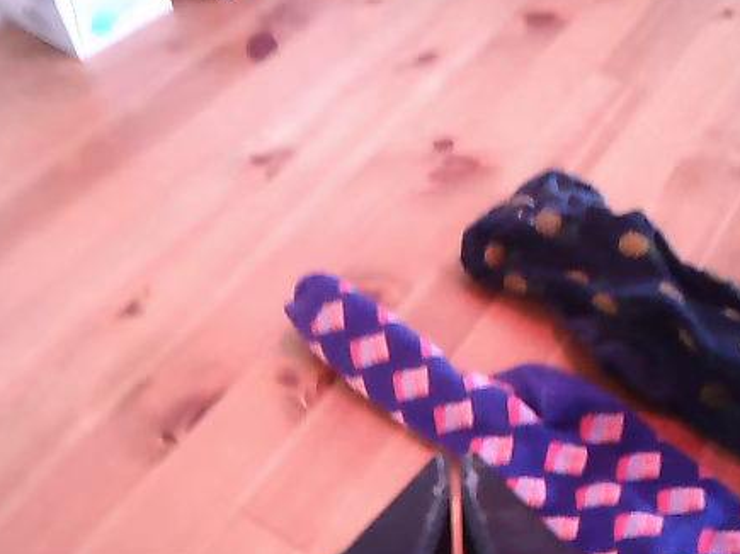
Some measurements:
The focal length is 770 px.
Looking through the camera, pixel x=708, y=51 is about 0.60 m away.
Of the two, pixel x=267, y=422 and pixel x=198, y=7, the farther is pixel x=198, y=7.
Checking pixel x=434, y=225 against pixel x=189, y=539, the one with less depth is pixel x=189, y=539.
